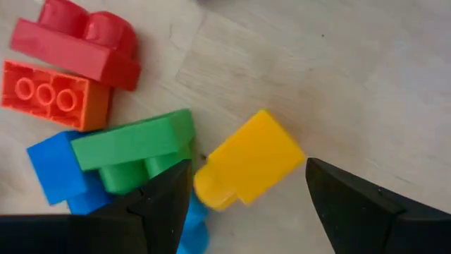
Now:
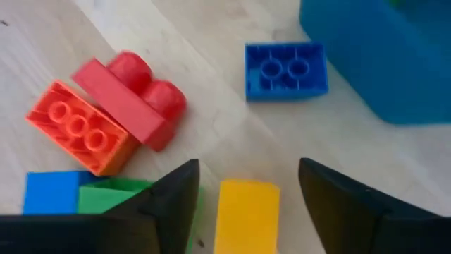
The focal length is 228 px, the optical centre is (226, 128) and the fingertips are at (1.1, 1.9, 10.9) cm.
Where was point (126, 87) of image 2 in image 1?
[65, 34]
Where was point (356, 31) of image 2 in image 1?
out of view
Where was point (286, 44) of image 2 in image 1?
out of view
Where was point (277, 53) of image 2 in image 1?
out of view
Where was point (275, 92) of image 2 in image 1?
out of view
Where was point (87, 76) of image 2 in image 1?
[22, 40]
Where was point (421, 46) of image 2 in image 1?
out of view
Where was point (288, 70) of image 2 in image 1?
out of view
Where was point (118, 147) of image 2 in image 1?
[86, 99]
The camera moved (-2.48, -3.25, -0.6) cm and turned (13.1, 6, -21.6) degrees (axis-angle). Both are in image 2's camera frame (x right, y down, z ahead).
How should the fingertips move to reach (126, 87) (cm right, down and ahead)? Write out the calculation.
Same point in image 1: (65, 34)
Lens distortion: small
With the camera's turn undone = (65, 34) rotated by (-13.1, -6, 21.6) degrees = (81, 31)
Disparity in y = 31 − 87 = -56 px
Pixels from centre = 31 − 128 = -97 px
Depth = (focal length × move down − pixels from centre × move ahead) / disparity = (228 × (-3.25) − (-97) × (-0.6)) / (-56) = (-741 − 58.2) / (-56) = -799.2 / (-56) = 14.3 cm
Right of the camera = (x − centre x) × depth / focal length = (126 − 226) × 14.3 / 228 = -6.3 cm
Down from the camera = (y − centre y) × depth / focal length = (87 − 128) × 14.3 / 228 = -2.6 cm
Offset = (right, down, depth) − fingertips = (-6.3, -2.6, 14.3) − (1.1, 1.9, 10.9) = (-7.4, -4.5, 3.4) cm
If I closed now, would that point be between the fingertips? no
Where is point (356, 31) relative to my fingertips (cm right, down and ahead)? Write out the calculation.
Same point in image 1: out of view, so can't triangulate
Depth ≈ 12.0 cm
Right of the camera = (x − centre x) × depth / focal length = (356 − 226) × 12.0 / 228 = 6.8 cm
Down from the camera = (y − centre y) × depth / focal length = (31 − 128) × 12.0 / 228 = -5.1 cm
Offset = (right, down, depth) − fingertips = (6.8, -5.1, 12.0) − (1.1, 1.9, 10.9) = (5.7, -7.0, 1.1) cm
If I closed now, would that point be between the fingertips? no
